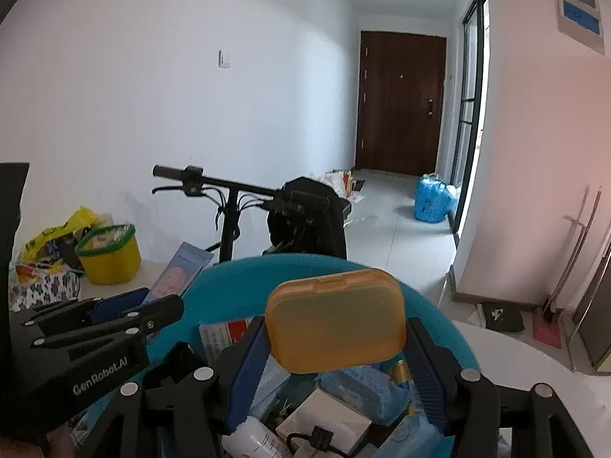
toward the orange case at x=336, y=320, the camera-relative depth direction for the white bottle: closer
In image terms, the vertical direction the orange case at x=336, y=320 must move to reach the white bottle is down.
